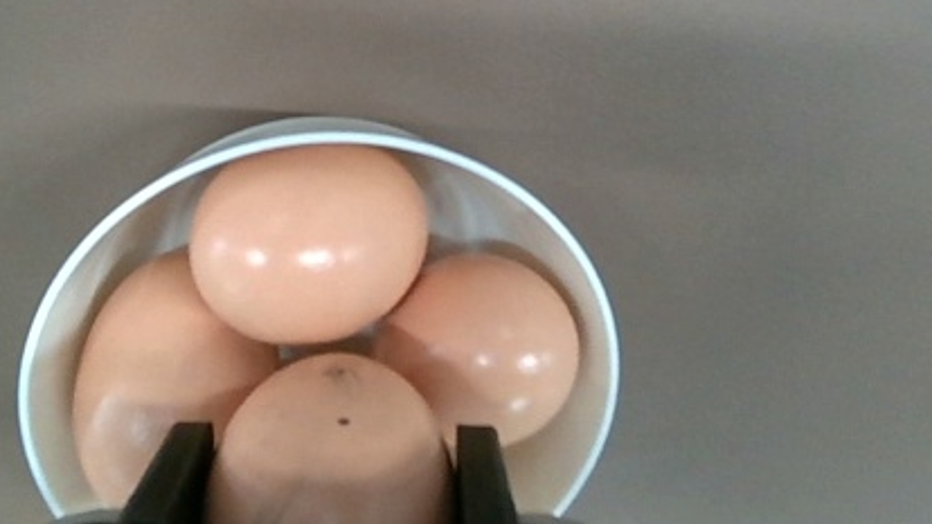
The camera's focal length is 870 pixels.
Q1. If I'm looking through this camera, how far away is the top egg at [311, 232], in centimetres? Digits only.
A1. 16.1

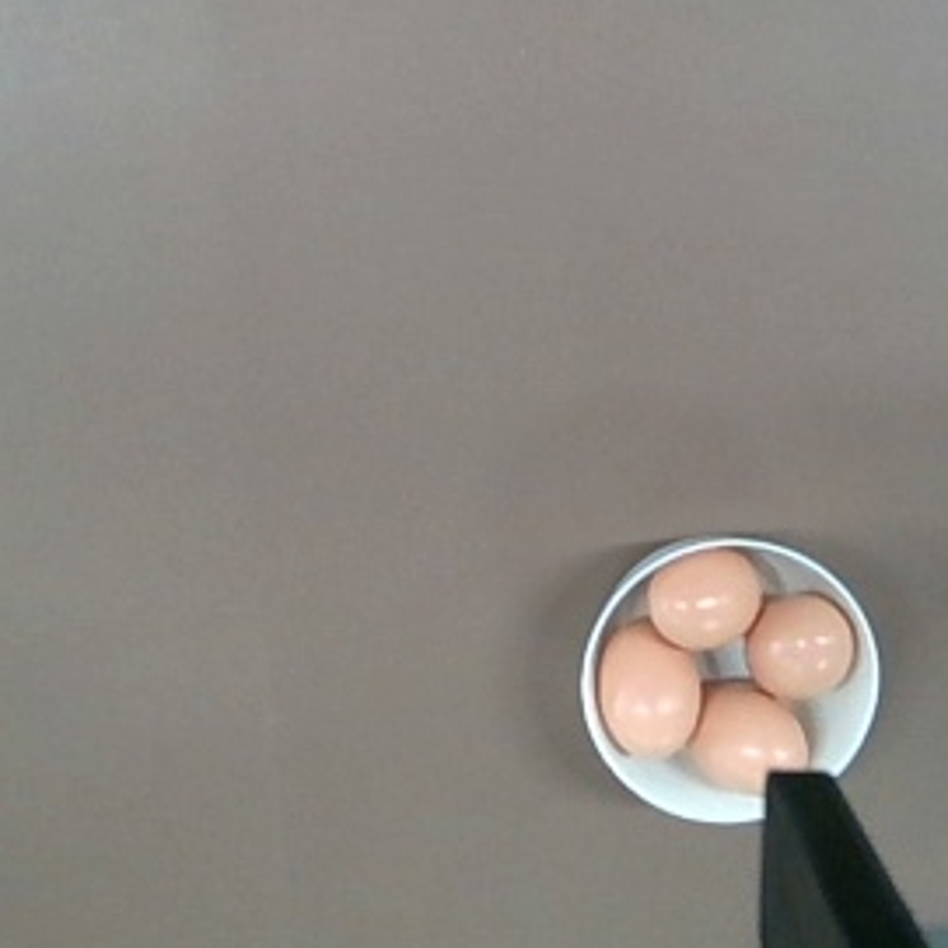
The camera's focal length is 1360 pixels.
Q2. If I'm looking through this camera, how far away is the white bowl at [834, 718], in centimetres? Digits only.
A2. 54.6

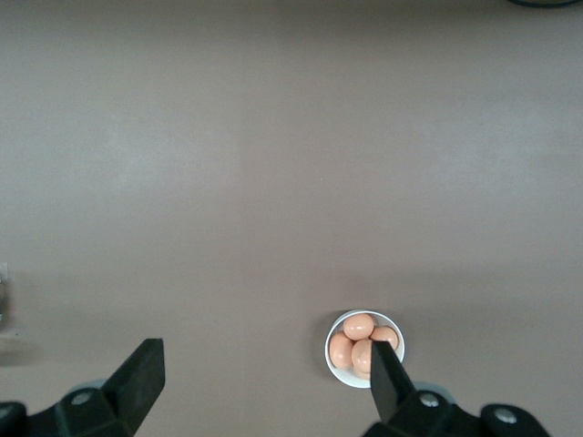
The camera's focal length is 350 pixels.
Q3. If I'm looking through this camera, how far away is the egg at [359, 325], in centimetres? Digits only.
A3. 51.8

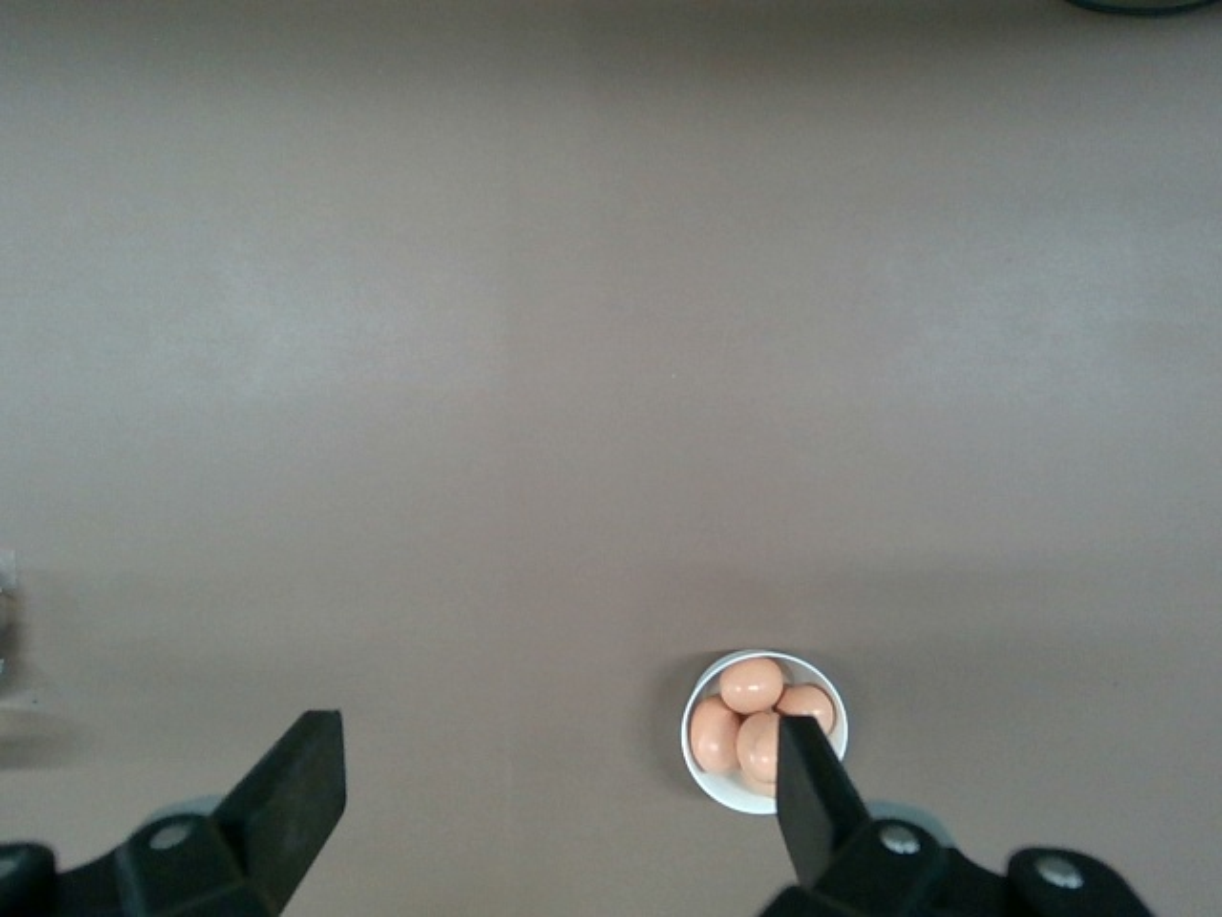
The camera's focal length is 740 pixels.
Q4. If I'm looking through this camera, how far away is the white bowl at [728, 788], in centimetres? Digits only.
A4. 52.9

